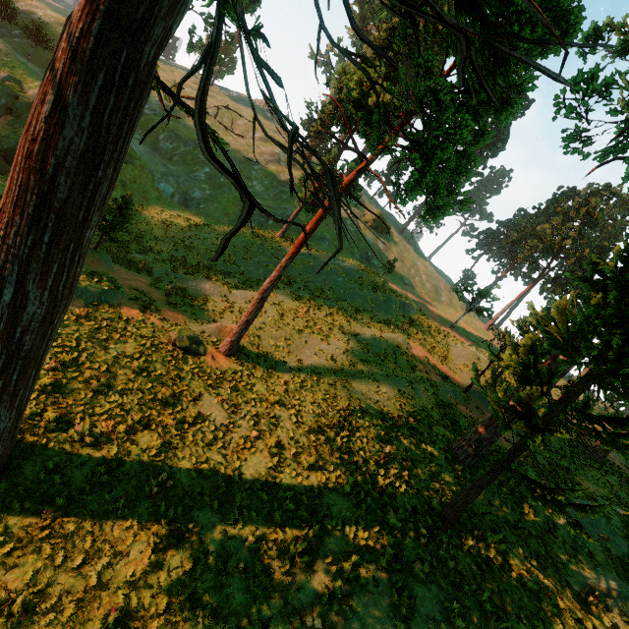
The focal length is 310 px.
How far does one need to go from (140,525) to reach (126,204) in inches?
595

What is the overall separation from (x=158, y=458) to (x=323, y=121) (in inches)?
1210

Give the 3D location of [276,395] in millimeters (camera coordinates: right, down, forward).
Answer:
(-1753, 3756, 14570)

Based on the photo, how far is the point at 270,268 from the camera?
98.0 feet

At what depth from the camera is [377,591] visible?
8.34m

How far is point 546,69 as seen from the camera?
13.4 feet

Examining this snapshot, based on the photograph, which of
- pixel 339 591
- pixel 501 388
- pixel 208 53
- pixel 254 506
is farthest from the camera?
pixel 501 388

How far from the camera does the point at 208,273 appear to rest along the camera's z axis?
2569 cm

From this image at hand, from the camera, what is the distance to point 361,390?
1791 centimetres

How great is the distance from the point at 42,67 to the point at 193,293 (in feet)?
152

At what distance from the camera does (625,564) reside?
12.5m

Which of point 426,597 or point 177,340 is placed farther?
point 177,340

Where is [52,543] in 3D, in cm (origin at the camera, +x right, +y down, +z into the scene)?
(-607, 529, 729)

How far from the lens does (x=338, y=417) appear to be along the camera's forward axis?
1402 cm

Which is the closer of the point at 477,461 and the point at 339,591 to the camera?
the point at 339,591

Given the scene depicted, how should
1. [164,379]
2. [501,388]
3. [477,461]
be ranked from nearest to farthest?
1. [501,388]
2. [164,379]
3. [477,461]

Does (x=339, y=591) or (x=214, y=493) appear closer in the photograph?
(x=339, y=591)

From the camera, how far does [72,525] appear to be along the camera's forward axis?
25.5 feet

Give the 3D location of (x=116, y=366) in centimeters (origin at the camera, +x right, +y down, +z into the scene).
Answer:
(-791, 206, 1255)

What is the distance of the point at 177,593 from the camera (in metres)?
7.23

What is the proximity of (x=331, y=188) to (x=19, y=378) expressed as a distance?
7.98 meters

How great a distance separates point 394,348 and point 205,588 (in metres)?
18.1

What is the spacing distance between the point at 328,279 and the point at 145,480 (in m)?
24.0
